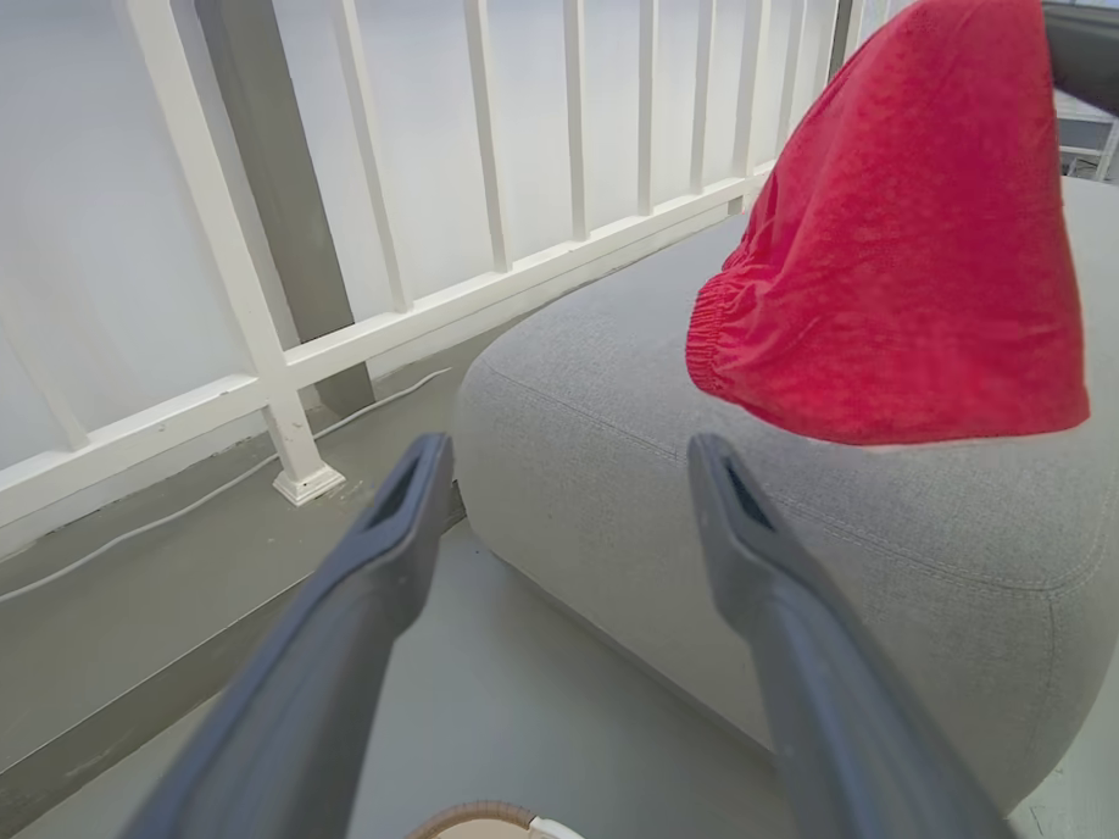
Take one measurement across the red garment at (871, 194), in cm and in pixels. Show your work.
Actual size ≈ 14.2 cm
Opposite edges: (859, 52), (892, 443)
Apparent size = sqrt((892 - 859)^2 + (443 - 52)^2) = 392 px
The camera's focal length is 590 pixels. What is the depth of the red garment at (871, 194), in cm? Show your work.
Distance = focal length * actual size / apparent size = 590 * 14.2 / 392 = 21.4 cm
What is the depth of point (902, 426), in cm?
21.4
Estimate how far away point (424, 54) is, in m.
0.95
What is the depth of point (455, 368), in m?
1.08
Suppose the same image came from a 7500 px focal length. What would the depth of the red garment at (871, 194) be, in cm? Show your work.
Distance = focal length * actual size / apparent size = 7500 * 14.2 / 392 = 271.7 cm
